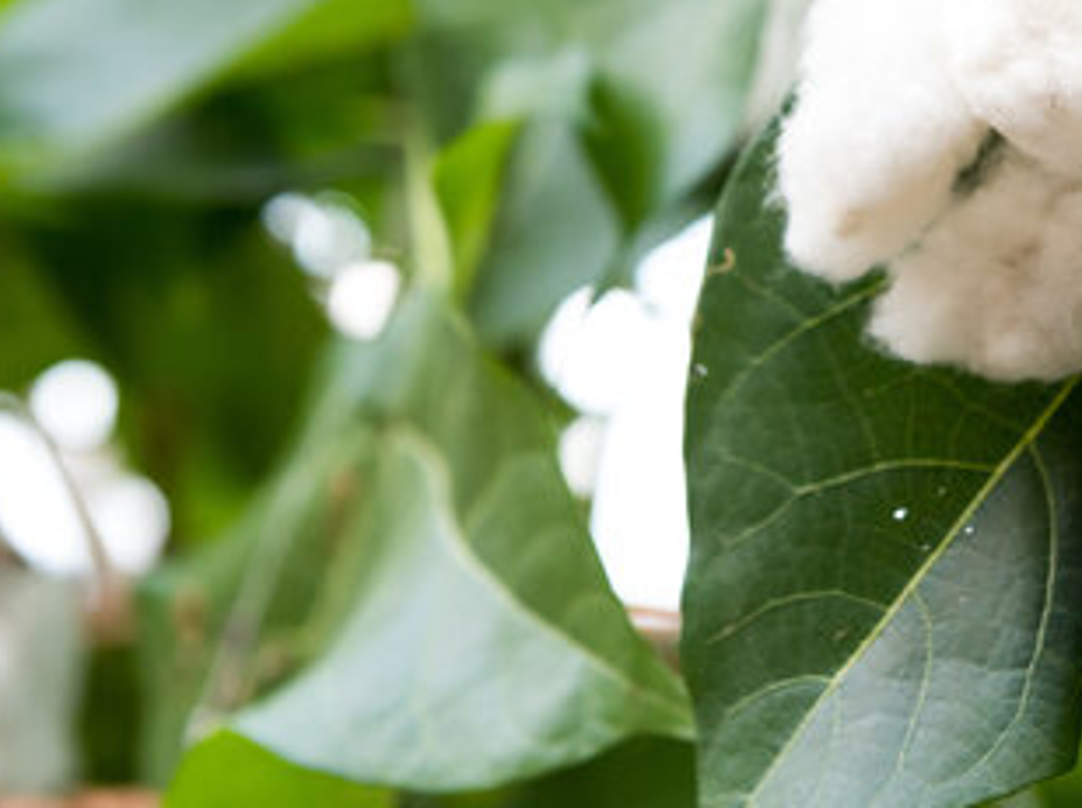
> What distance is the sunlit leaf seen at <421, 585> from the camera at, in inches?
Roughly 18.8 in.
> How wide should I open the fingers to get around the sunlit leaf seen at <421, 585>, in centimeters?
I'd put it at 5.9 cm.
